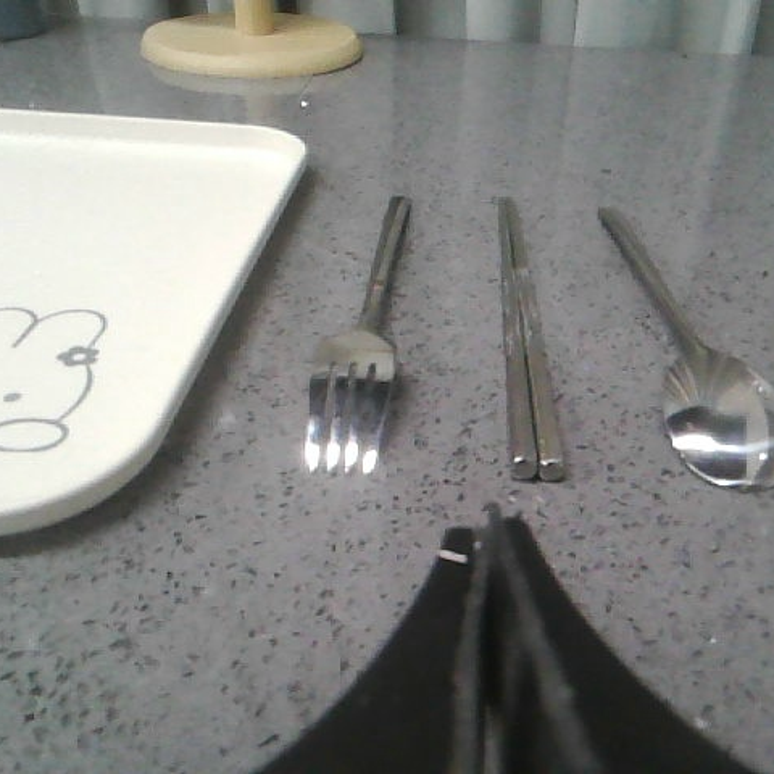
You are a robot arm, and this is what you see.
required gripper move to reach the white plate at x=116, y=233 (millimeters; count right and down and forward as positive)	(-146, -10, 215)
the fork at x=353, y=362 lateral displacement from the gripper axis (millimeters; count right as positive)	-39
the spoon at x=729, y=426 distance from fingertips (millimeters)	137
